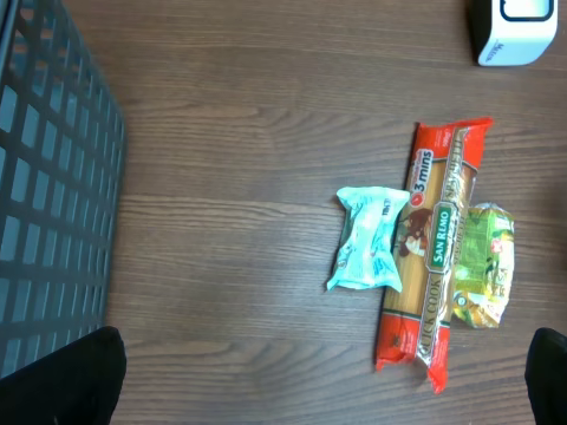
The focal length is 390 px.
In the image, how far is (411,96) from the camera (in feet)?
1.635

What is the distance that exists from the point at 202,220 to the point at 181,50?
0.232 m

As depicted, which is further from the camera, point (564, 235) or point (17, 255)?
point (564, 235)

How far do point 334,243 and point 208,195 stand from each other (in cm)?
16.2

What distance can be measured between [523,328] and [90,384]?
48.1cm

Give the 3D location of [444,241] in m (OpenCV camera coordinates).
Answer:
(0.174, 0.031, 0.397)

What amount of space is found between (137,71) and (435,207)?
40.7cm

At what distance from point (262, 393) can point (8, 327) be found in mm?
253

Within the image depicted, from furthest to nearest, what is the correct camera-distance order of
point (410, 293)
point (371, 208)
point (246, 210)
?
point (246, 210) > point (371, 208) > point (410, 293)

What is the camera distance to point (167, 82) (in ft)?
1.659

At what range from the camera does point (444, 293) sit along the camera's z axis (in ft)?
1.262

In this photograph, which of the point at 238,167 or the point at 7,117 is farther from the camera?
the point at 238,167

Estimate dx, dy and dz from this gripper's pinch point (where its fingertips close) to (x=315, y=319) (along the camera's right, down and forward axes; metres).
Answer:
(0.029, 0.088, 0.340)

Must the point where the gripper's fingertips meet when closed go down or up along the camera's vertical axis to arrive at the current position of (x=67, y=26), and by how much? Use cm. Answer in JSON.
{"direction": "up", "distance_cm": 17.9}

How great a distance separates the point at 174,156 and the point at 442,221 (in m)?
0.325

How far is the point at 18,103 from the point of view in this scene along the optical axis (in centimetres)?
25.4

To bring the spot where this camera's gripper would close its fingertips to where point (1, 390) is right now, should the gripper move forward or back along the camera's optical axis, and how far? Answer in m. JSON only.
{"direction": "back", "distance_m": 0.024}

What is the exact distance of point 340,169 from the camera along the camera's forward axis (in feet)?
1.560

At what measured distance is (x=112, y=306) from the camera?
17.46 inches

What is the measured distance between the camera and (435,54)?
51.3 centimetres

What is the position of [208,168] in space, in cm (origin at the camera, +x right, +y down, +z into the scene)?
(-9.0, -5.4, 47.8)

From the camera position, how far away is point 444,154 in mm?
433

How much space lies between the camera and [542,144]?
480mm

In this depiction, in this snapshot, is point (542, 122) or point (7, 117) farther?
point (542, 122)

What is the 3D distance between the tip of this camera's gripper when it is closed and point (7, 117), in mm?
248

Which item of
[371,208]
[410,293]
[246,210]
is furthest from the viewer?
[246,210]

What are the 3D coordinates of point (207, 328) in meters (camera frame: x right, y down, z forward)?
(-0.083, 0.130, 0.436)
